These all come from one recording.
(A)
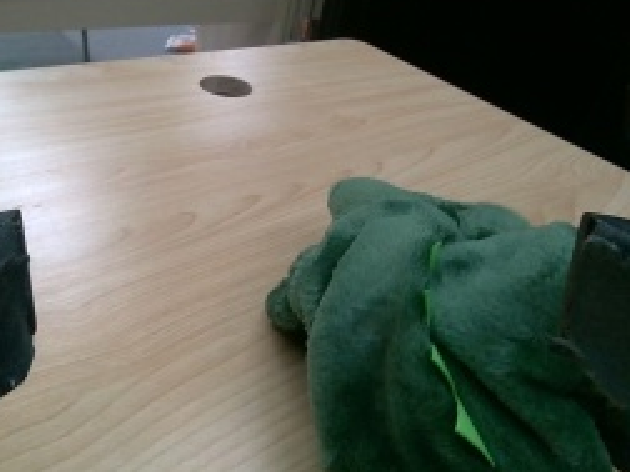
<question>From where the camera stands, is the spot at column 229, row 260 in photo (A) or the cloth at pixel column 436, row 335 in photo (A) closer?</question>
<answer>the cloth at pixel column 436, row 335 in photo (A)</answer>
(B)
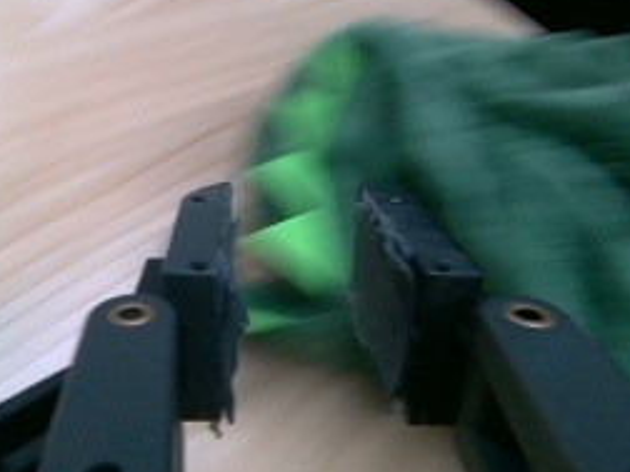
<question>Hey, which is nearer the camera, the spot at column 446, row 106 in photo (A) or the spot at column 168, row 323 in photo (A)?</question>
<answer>the spot at column 168, row 323 in photo (A)</answer>
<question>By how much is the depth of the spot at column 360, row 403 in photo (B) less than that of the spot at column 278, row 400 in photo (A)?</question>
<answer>0.055 metres</answer>
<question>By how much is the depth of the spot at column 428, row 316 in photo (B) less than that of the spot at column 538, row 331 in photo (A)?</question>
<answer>0.090 metres</answer>
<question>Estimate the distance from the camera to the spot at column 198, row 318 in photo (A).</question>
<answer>0.257 metres</answer>
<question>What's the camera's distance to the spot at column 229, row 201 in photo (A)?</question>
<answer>0.344 metres</answer>
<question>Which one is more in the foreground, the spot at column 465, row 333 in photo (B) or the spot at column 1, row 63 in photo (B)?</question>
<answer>the spot at column 465, row 333 in photo (B)</answer>
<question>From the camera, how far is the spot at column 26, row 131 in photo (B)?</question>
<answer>0.184 metres</answer>
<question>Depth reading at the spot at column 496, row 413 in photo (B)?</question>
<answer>0.073 metres</answer>
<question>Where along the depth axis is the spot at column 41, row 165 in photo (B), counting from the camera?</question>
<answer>0.177 metres</answer>
